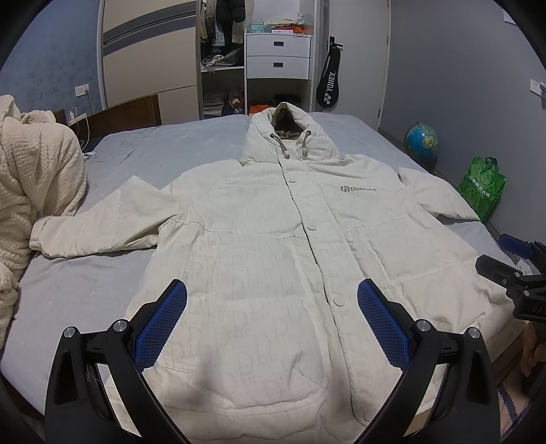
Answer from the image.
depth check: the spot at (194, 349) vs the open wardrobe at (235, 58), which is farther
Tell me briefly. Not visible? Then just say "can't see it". It would be the open wardrobe at (235, 58).
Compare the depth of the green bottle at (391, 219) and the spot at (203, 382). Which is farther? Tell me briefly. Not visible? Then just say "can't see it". can't see it
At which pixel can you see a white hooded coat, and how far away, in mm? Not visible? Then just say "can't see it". (273, 246), 306 mm
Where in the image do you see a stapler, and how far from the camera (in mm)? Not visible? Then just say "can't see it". can't see it
